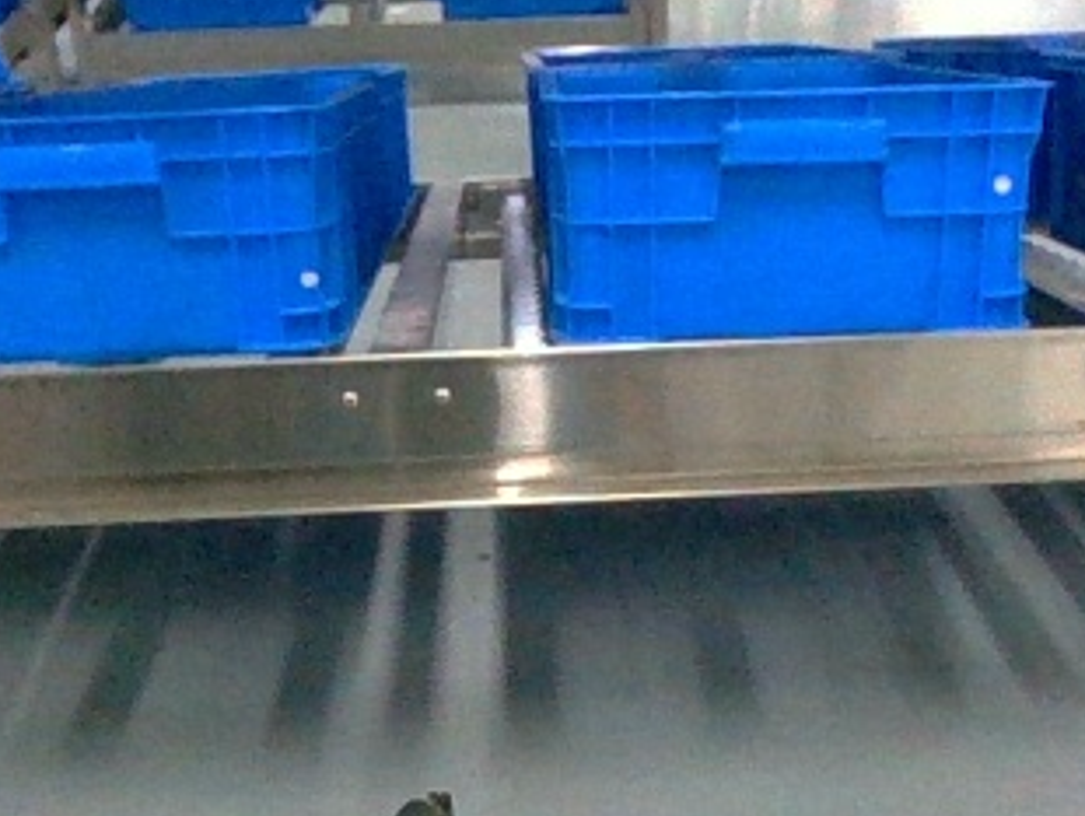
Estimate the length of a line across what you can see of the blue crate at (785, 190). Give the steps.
Physical span ≈ 30.8 cm
Endpoints: (543, 198), (1022, 184)
Span in pixels = √((1022 − 543)² + (198 − 184)²) = 479 px
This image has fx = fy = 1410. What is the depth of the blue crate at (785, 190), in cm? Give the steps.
Depth = focal length × physical span / span in pixels = 1410 × 30.8 / 479 = 90.7 cm
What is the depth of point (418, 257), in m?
1.202
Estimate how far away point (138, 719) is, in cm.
116.7
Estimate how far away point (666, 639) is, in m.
1.238
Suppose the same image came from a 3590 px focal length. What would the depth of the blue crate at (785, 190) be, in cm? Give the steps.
Depth = focal length × physical span / span in pixels = 3590 × 30.8 / 479 = 230.8 cm
